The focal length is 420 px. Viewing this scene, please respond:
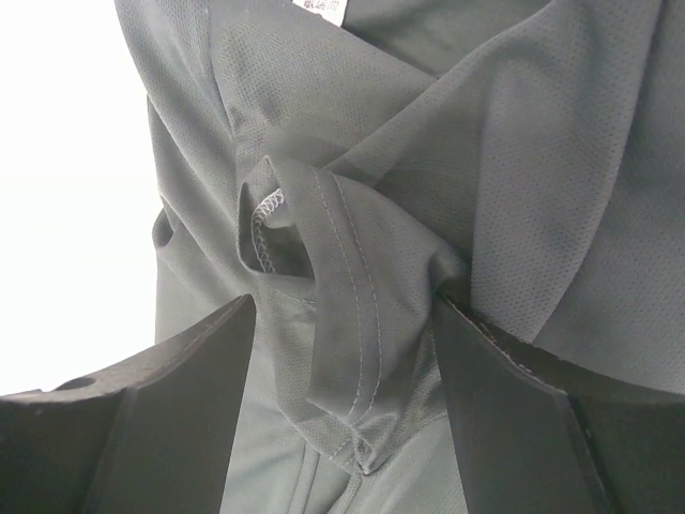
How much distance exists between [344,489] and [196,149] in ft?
0.58

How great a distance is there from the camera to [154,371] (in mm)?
81

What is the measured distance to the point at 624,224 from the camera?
120mm

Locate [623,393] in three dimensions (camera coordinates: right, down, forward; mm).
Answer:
(43, 22, 62)

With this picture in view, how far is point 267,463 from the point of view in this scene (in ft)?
0.74

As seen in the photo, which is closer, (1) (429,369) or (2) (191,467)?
(2) (191,467)

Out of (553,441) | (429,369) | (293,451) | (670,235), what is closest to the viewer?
(553,441)

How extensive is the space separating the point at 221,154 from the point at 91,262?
0.18m

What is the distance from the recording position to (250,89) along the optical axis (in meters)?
0.15

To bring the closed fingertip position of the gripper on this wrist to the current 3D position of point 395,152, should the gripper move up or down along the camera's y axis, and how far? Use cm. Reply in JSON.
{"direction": "up", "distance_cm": 5.1}

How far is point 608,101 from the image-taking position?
0.349ft

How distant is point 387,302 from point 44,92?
0.937 feet

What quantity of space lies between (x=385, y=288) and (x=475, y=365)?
0.133 ft

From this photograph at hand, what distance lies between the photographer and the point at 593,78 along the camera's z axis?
107mm

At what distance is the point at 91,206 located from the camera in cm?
27.7

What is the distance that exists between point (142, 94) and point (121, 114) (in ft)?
0.08

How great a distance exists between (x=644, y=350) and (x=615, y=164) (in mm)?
59

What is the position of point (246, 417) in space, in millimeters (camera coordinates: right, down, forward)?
(-53, 90, 222)

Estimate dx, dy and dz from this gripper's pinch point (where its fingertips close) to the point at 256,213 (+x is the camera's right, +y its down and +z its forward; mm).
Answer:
(-31, -32, 3)

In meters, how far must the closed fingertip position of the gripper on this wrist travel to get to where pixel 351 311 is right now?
0.02

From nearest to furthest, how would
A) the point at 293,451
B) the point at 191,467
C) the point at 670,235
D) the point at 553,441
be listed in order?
the point at 553,441 < the point at 191,467 < the point at 670,235 < the point at 293,451

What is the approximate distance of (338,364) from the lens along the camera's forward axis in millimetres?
137

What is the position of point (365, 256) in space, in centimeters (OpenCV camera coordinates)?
(0.7, 0.1, 13.2)

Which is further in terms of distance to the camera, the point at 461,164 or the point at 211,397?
the point at 461,164

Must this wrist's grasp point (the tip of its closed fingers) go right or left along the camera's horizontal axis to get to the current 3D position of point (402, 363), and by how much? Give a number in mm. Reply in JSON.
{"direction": "right", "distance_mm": 21}

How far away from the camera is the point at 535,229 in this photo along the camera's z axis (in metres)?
0.12

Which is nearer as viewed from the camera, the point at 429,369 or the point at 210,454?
the point at 210,454
